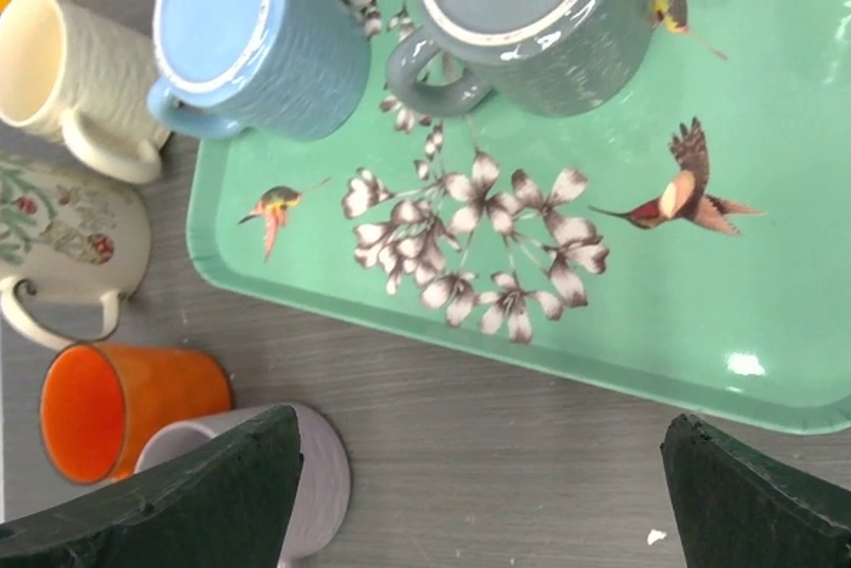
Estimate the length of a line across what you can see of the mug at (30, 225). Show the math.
Actual span ≈ 10.7 cm
Endpoints: (2, 313), (50, 163)
Span in the image = sqrt((50 - 2)^2 + (313 - 163)^2) = 157 px
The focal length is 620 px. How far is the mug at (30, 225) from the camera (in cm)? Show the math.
Distance from the camera = focal length * actual span / span in the image = 620 * 10.7 / 157 = 42.3 cm
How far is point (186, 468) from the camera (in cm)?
10.3
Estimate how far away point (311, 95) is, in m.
0.364
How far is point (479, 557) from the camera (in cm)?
36.0
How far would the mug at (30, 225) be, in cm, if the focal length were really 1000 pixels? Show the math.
Distance from the camera = focal length * actual span / span in the image = 1000 * 10.7 / 157 = 68.2 cm
